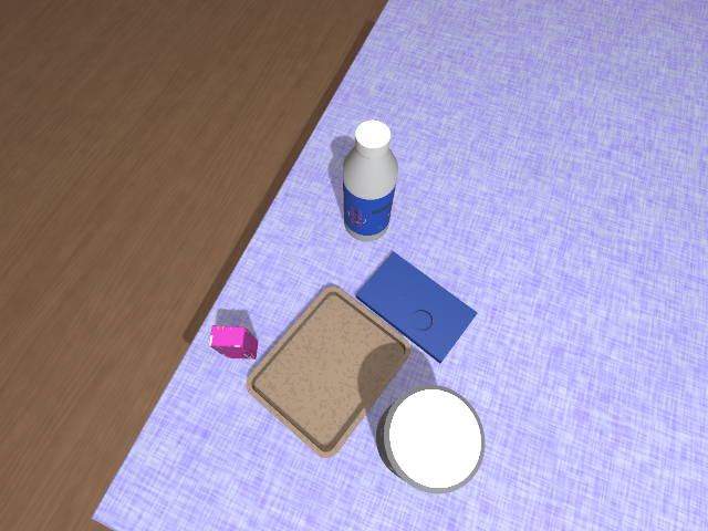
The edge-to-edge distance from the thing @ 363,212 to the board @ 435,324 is 2.6 centimeters.
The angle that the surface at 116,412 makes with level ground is 0 degrees.
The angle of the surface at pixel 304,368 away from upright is 90 degrees.
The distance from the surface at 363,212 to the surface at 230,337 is 17.6 centimeters.
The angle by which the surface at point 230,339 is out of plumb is 90 degrees.
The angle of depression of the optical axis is 67 degrees.
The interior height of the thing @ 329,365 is 1.4 centimeters.
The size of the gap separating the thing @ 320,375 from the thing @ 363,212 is 6.9 centimeters.
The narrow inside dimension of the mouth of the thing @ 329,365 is 10.0 centimeters.
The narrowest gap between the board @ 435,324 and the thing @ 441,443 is 4.0 centimeters.
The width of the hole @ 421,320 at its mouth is 2.3 centimeters.
